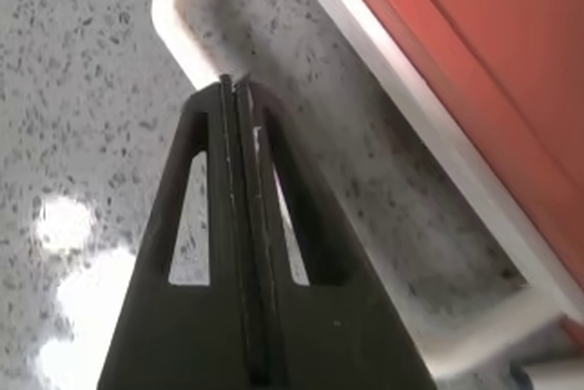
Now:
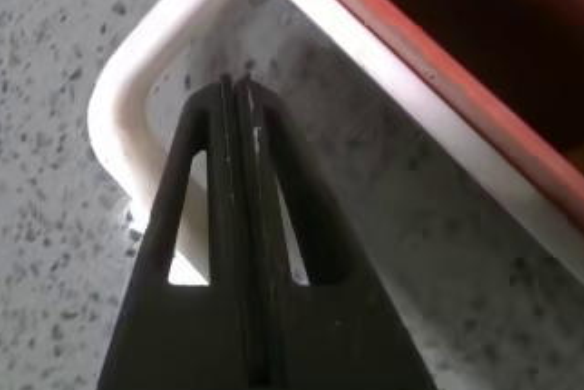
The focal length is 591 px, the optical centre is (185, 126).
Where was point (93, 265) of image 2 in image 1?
[73, 156]
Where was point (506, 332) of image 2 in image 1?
hidden
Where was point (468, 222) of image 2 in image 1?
[326, 154]
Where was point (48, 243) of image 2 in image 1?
[42, 137]
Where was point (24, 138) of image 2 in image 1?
[40, 60]
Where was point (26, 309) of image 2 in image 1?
[15, 183]
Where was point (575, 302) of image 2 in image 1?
[381, 210]
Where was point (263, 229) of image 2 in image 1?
on the gripper
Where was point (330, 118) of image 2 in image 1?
[253, 78]
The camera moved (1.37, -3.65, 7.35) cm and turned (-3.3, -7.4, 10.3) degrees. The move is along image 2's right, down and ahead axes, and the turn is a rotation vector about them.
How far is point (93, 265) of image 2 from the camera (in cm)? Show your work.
Match in image 1: (73, 156)
Lens distortion: small
Without the rotation = (73, 156) rotated by (3.3, 7.4, -10.3) degrees = (154, 134)
Parallax in y = 134 - 265 = -131 px
Pixels from centre = 134 - 126 = 8 px
Depth = (focal length · move down - pixels from centre · move ahead) / parallax = (591 · (-3.65) - 8 · 7.35) / (-131) = (-2157.15 - 58.8) / (-131) = -2215.95 / (-131) = 16.9 cm
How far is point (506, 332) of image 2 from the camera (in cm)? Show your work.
Match in image 1: hidden, so can't triangulate
Depth ≈ 13.6 cm
